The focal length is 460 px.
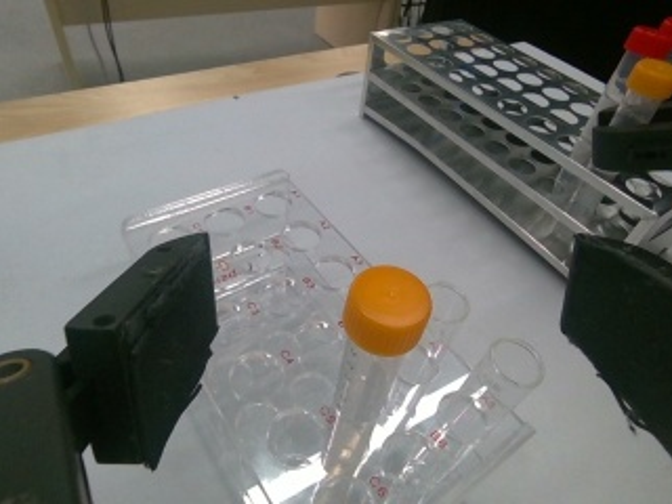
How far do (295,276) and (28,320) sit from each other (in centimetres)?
15.2

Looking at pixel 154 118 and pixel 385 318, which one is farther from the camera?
pixel 154 118

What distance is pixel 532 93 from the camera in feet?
1.00

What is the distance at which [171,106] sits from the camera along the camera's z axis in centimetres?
42.5

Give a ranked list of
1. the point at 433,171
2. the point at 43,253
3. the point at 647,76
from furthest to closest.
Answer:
the point at 433,171 → the point at 43,253 → the point at 647,76

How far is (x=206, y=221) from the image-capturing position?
0.20 m

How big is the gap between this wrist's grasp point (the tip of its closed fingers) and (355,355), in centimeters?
2.6

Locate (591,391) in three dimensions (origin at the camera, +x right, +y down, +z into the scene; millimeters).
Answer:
(133, 73, 234)

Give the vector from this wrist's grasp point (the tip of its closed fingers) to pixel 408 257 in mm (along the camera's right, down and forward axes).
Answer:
(35, 1, 178)

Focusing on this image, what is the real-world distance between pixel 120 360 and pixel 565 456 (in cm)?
21.6

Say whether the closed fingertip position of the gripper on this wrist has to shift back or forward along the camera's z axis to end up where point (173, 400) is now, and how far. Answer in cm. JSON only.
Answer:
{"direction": "back", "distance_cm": 3.4}

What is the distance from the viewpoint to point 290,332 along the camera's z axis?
0.531ft

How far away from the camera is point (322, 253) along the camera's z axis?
0.19 m

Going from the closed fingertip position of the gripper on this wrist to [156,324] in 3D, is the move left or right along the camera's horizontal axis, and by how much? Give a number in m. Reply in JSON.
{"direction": "left", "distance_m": 0.039}

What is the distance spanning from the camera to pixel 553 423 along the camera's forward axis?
22.0 cm

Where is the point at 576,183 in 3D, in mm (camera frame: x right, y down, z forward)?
(138, -39, 258)

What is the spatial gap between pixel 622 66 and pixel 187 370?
10.76 inches

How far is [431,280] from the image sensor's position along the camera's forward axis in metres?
0.28

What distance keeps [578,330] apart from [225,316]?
0.374 ft

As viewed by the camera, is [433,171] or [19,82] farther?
[19,82]

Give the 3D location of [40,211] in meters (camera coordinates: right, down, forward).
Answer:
(-0.185, -0.026, 0.287)

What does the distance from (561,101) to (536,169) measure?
0.06 meters

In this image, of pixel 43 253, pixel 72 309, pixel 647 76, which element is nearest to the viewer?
pixel 647 76

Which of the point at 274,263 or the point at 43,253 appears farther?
the point at 43,253

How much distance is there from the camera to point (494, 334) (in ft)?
0.83

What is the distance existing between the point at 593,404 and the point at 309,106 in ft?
1.04

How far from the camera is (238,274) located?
17.9 cm
